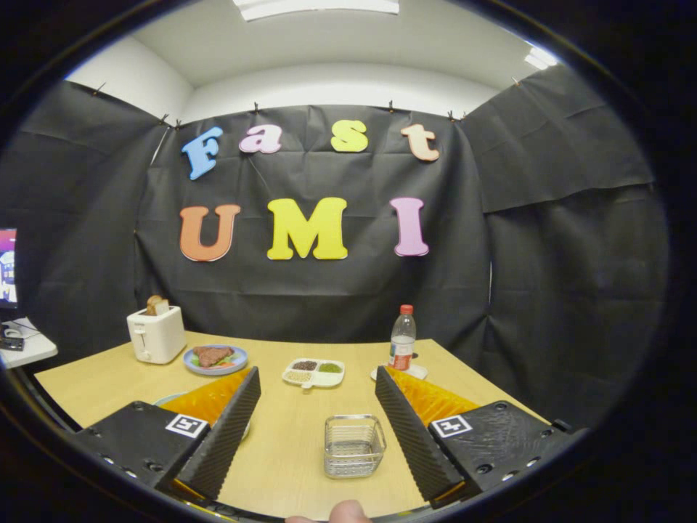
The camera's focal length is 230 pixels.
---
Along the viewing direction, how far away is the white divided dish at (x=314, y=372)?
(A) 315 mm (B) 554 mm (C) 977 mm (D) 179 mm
B
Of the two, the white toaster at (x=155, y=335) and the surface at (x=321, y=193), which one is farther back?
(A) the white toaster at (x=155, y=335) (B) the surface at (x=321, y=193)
B
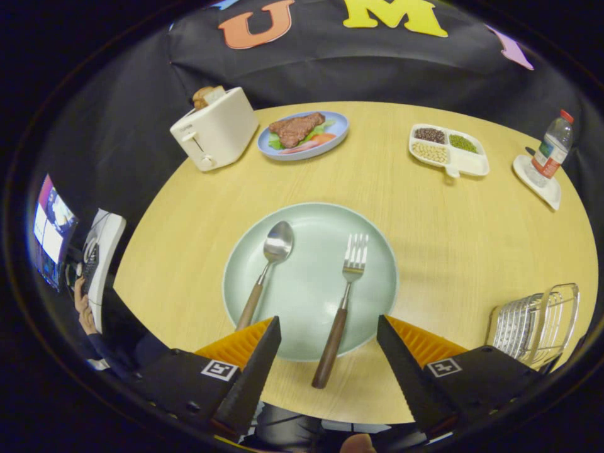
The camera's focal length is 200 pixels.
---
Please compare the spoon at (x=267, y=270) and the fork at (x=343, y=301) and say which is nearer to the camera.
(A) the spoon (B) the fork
B
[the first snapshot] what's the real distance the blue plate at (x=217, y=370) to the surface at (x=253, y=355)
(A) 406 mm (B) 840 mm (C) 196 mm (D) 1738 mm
C
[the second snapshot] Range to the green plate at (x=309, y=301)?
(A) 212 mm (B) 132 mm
A
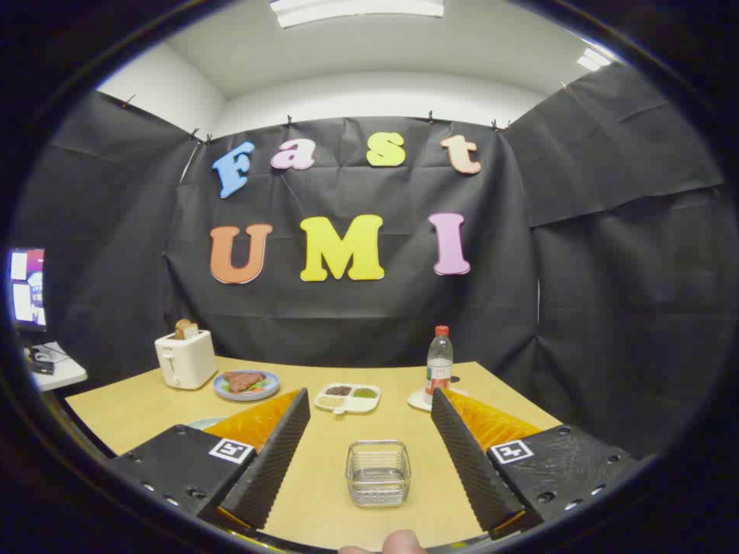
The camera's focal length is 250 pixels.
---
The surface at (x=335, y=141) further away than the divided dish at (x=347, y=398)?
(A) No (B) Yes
B
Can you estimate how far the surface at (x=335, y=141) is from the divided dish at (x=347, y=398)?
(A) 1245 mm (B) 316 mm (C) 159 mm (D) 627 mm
A
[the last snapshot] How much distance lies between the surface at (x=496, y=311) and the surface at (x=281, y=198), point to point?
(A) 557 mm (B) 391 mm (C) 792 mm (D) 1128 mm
D
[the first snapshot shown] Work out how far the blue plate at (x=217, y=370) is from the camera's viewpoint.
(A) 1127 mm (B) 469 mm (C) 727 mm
B
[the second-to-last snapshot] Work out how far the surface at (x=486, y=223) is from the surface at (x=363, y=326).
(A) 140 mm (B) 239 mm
B
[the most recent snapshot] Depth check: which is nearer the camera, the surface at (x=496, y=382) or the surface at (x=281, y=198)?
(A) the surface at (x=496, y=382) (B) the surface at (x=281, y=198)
A
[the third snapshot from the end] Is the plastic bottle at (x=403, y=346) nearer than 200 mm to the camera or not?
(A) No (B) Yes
A
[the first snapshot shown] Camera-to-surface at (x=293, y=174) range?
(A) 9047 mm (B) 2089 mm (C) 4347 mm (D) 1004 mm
D
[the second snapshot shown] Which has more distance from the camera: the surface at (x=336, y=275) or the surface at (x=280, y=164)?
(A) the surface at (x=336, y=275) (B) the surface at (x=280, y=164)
B
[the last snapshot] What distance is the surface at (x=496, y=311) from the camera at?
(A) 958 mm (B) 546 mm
A
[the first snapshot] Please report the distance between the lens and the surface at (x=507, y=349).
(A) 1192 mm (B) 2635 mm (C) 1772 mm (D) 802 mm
D
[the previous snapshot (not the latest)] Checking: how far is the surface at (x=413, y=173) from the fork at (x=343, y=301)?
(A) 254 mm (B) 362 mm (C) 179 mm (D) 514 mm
A
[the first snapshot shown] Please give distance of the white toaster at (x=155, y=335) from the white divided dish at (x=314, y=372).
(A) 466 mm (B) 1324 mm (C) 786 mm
A
